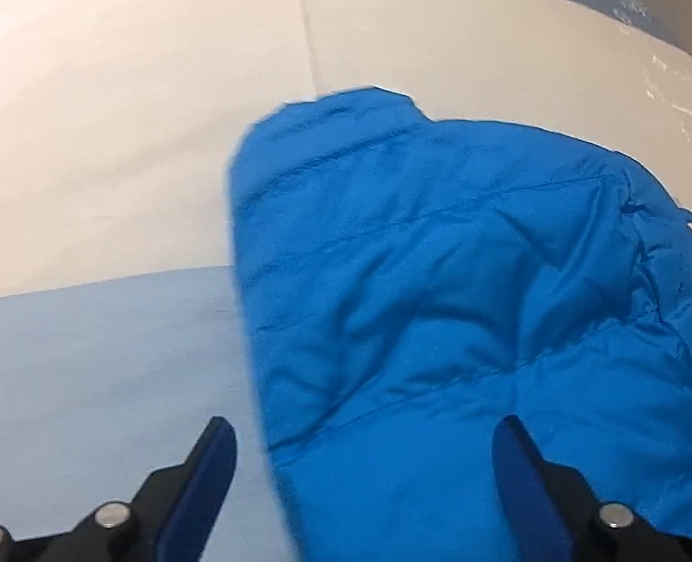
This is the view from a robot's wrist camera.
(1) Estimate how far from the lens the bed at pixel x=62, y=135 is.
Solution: 232 millimetres
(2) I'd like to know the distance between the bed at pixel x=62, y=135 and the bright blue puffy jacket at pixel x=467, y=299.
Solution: 248 millimetres
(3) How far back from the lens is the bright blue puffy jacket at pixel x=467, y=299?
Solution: 162 millimetres
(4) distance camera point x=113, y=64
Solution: 263 millimetres
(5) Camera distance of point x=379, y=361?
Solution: 163 millimetres
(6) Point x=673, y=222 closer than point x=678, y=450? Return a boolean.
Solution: false
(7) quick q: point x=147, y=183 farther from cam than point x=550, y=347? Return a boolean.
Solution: true
